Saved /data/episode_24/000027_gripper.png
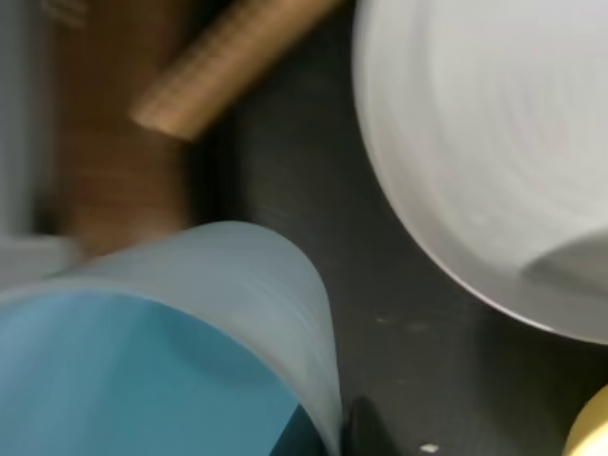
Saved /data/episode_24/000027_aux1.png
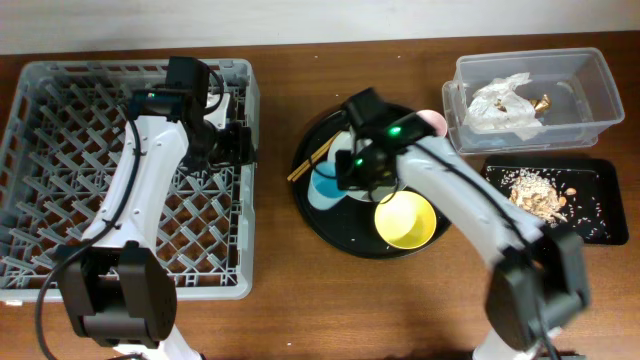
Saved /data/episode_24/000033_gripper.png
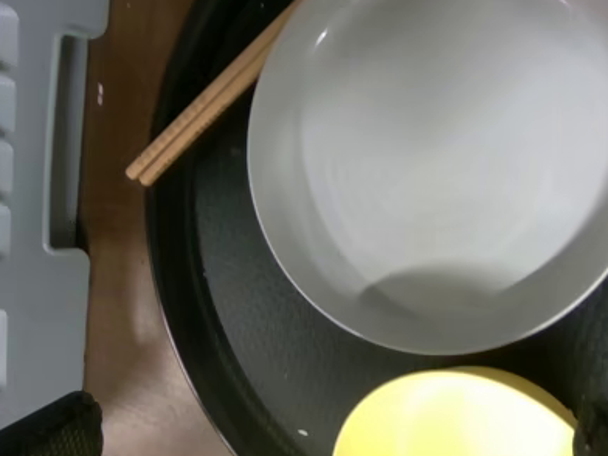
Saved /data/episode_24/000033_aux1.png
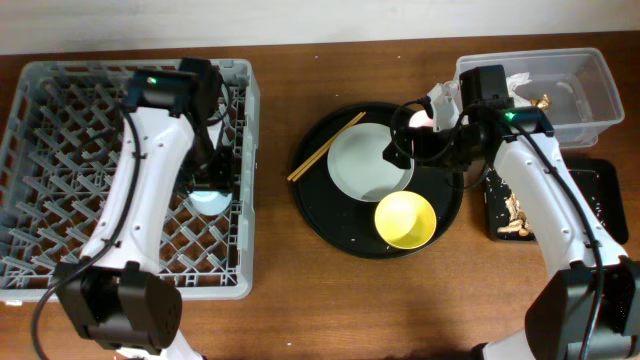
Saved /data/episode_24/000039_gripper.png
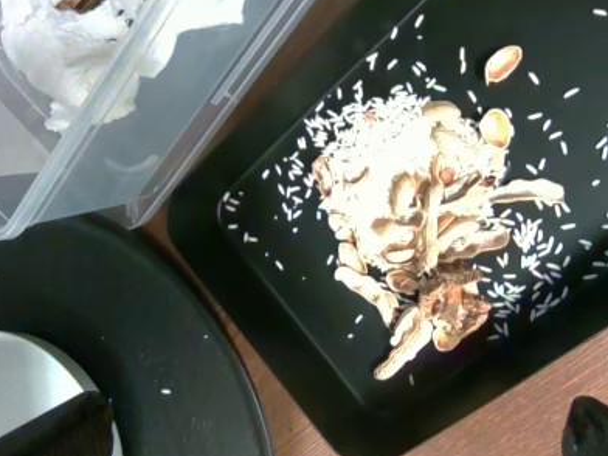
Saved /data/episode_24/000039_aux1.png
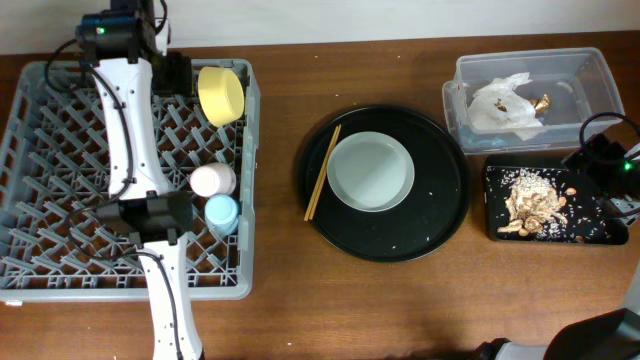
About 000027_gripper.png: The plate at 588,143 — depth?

6.7 in

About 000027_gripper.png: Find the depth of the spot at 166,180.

9.7 in

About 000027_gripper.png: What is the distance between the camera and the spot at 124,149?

9.9 in

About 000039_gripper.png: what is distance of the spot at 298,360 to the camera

11.6 in

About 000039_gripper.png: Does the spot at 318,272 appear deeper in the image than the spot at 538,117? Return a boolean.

true

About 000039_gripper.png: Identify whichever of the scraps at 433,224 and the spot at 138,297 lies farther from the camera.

the spot at 138,297

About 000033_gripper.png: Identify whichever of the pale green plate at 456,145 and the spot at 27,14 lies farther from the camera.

the spot at 27,14

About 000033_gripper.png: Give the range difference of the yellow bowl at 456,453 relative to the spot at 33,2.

-3.2 in

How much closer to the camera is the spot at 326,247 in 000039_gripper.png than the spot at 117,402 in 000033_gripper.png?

3.7 in

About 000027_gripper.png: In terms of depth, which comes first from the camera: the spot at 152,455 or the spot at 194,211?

the spot at 152,455

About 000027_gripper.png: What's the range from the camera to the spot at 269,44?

7.4 in

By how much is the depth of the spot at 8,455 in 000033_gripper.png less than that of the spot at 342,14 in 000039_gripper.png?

8.0 in

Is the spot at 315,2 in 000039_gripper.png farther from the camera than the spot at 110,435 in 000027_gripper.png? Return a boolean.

true

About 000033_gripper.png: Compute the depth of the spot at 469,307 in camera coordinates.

9.0 in

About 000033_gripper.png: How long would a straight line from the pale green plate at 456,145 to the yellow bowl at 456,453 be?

5.8 in

